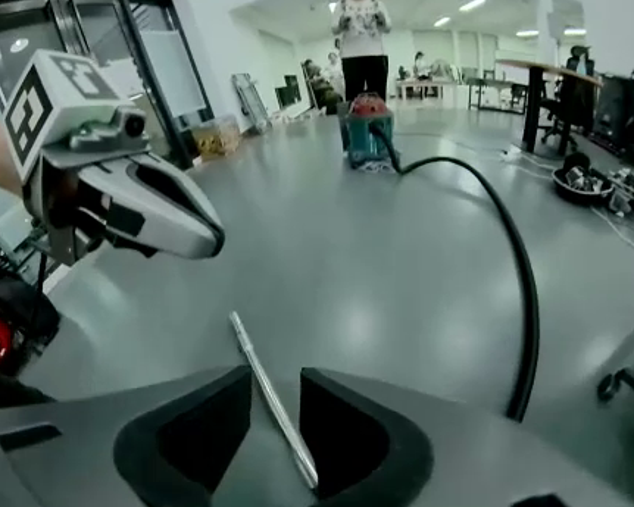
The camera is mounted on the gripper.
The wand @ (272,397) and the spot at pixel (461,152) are 82.1 inches apart.
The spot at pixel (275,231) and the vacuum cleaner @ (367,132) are 36.7 inches apart.
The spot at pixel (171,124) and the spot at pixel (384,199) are 106.1 inches apart.
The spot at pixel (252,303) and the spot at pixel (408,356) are 20.8 inches apart.
